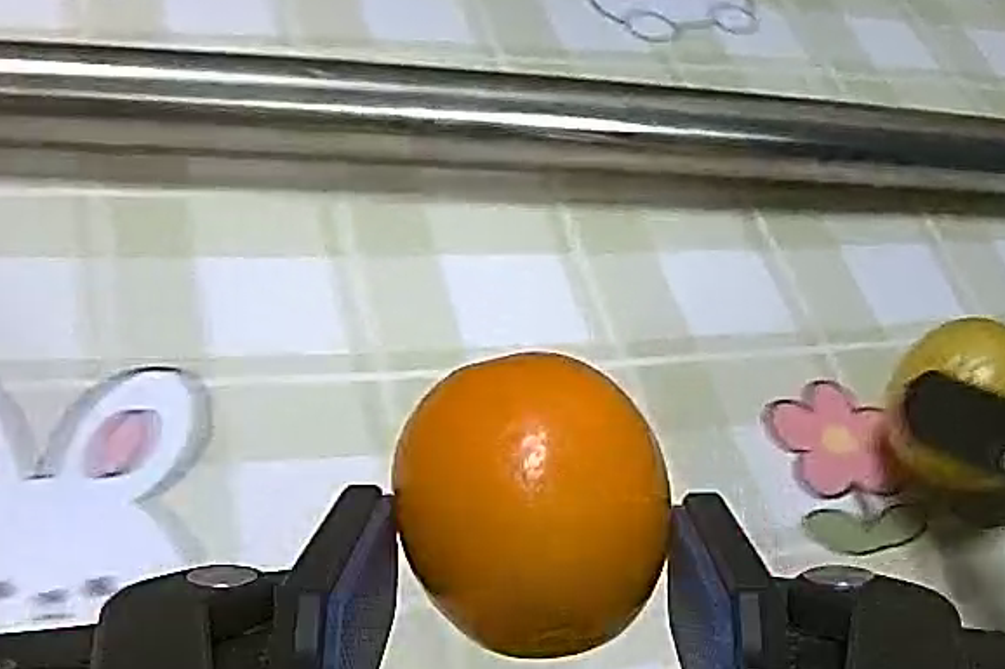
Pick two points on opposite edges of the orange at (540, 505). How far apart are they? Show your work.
Real size ≈ 3.1 cm
Opposite edges: (395, 505), (666, 505)
Size in the image = 666 - 395 = 271 px
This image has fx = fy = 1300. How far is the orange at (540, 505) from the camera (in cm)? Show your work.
Distance = focal length × real size / size in the image = 1300 × 3.1 / 271 = 14.9 cm
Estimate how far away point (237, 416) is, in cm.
28.8
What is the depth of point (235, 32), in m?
0.383
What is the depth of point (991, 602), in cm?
31.0
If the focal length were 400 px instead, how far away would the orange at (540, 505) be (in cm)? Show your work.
Distance = focal length × real size / size in the image = 400 × 3.1 / 271 = 4.6 cm
